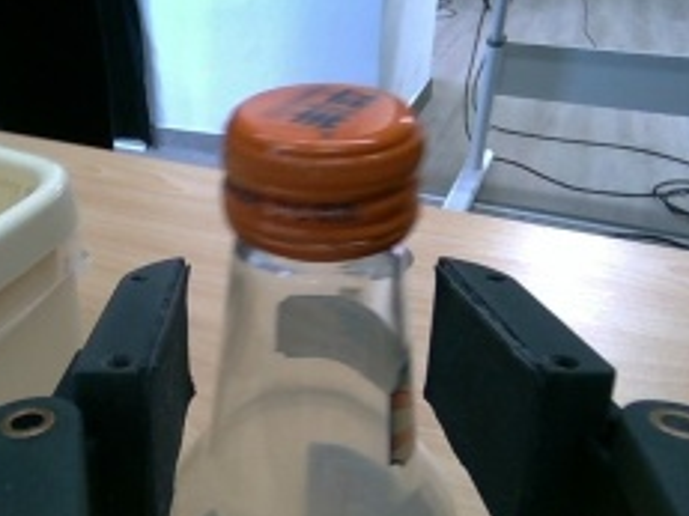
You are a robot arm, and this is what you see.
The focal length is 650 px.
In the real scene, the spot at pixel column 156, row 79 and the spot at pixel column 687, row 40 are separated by 2.24m, point to point.
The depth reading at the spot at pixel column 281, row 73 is 1.85m.
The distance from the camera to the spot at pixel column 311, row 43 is 1.78m.
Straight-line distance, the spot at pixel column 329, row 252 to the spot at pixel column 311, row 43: 1.81m.
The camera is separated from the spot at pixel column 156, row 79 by 1.99m.
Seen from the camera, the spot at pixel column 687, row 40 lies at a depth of 2.94m.
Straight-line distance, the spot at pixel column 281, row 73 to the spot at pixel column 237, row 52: 0.15m.
